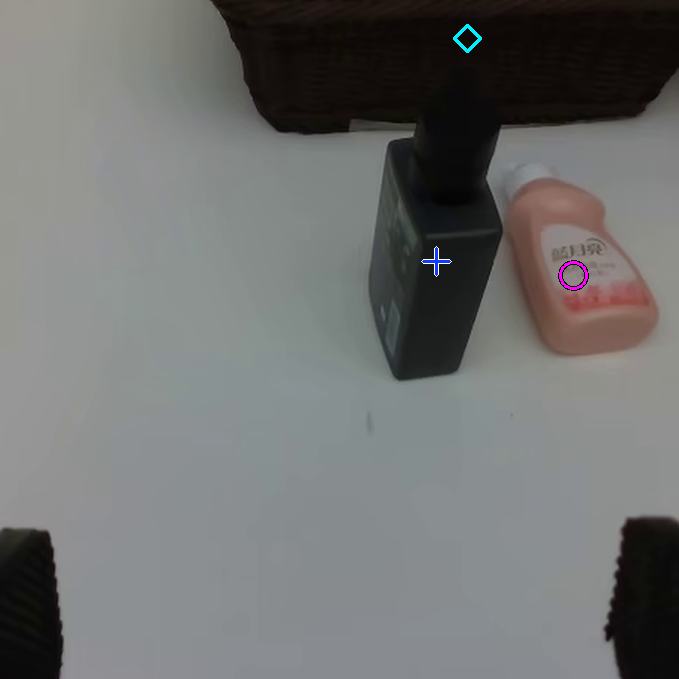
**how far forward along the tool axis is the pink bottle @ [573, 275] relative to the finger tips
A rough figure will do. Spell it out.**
Twenty-nine centimetres.

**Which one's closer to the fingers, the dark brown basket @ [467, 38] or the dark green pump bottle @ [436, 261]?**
The dark green pump bottle.

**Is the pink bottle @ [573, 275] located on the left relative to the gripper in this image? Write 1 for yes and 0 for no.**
0

